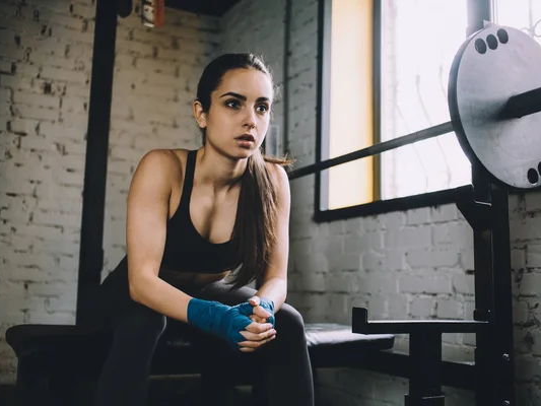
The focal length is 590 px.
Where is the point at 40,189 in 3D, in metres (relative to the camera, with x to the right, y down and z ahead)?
(-1.39, -0.08, 3.57)

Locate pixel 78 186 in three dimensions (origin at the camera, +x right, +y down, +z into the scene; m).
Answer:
(-1.18, -0.10, 3.64)

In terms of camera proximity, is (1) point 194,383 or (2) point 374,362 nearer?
(2) point 374,362

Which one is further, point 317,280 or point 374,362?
point 317,280

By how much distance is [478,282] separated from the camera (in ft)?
5.19

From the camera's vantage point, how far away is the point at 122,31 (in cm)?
392

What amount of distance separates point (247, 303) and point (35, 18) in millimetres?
2965

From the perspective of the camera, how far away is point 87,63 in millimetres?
3777

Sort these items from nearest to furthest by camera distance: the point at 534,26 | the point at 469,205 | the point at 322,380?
the point at 469,205
the point at 534,26
the point at 322,380

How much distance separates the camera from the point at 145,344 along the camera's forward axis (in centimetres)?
146

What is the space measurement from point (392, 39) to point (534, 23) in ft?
2.94

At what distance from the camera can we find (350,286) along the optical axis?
2726mm

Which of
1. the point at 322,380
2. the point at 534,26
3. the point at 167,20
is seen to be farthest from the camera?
the point at 167,20

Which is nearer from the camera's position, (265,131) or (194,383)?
(265,131)

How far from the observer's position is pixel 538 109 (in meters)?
1.37

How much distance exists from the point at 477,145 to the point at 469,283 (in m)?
0.87

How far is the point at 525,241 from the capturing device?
1912 millimetres

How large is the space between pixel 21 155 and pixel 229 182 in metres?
2.19

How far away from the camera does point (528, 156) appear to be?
4.80 ft

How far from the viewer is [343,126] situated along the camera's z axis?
297 centimetres

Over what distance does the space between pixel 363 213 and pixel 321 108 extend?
649mm

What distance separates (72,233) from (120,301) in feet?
6.81

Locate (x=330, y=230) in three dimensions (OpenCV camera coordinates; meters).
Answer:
(0.29, 0.14, 2.89)
